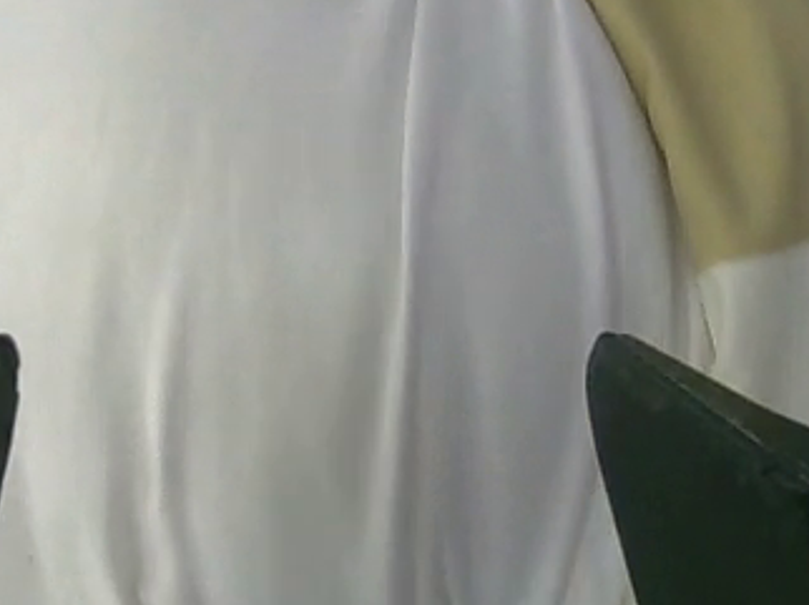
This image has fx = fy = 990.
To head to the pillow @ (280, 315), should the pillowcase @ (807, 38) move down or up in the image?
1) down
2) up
1
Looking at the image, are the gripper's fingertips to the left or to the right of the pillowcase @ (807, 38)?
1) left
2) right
1
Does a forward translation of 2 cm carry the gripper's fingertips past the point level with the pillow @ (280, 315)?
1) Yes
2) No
2
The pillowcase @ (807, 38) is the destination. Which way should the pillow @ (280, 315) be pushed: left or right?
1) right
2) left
1
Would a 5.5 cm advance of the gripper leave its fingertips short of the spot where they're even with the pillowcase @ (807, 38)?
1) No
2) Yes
2
